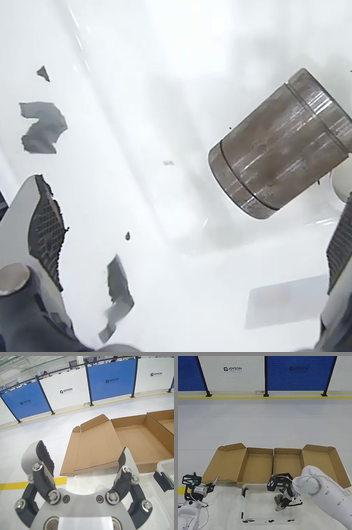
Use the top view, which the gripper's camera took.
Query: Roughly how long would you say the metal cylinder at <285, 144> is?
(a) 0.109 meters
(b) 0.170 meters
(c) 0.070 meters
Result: c
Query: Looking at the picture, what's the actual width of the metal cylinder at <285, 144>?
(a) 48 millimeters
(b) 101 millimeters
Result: a
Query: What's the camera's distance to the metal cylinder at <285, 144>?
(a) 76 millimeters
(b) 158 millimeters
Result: b
